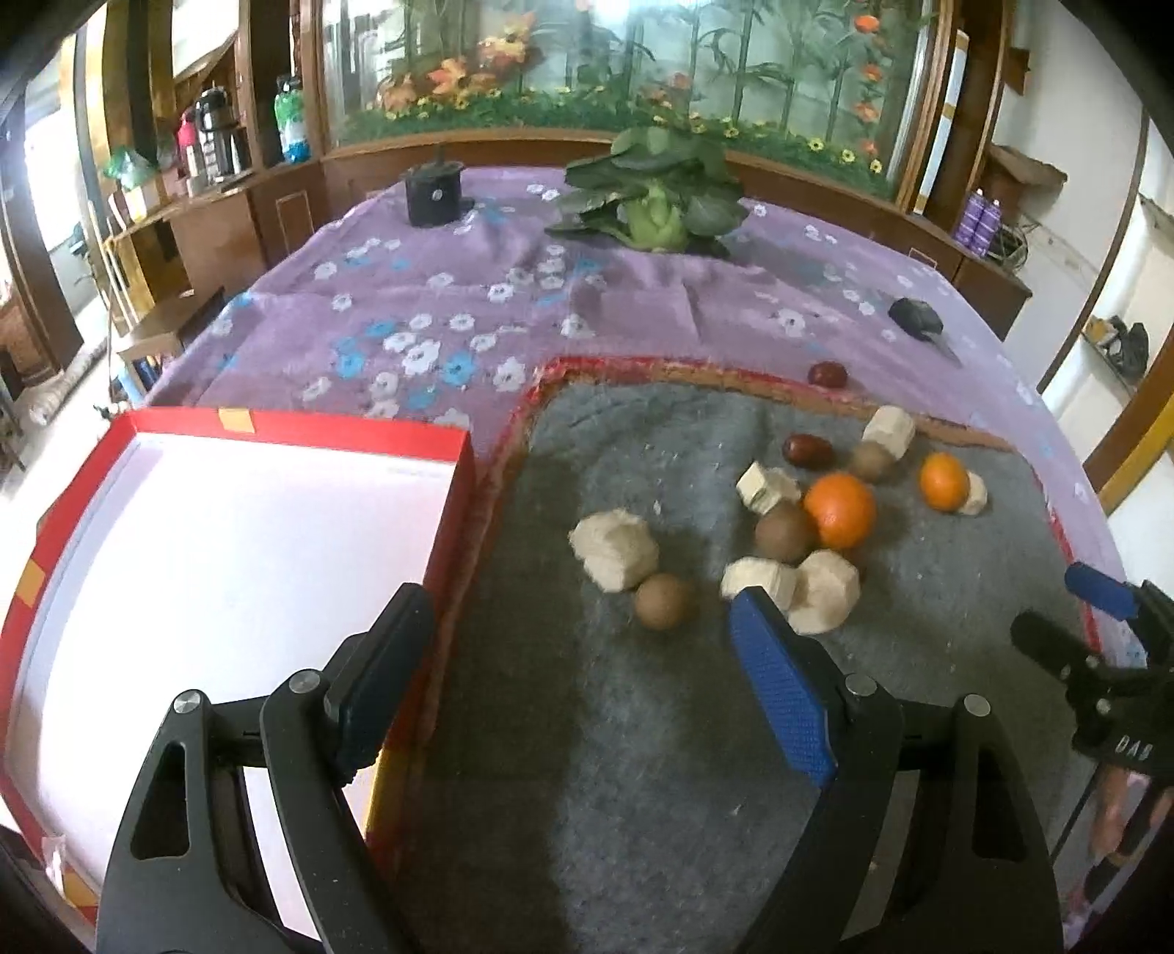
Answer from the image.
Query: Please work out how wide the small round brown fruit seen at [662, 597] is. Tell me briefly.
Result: That'd be about 2.0 cm.
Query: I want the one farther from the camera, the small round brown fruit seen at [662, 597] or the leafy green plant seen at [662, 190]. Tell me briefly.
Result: The leafy green plant, it's more distant.
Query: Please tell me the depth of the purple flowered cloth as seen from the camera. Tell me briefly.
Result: That's 28.0 cm.
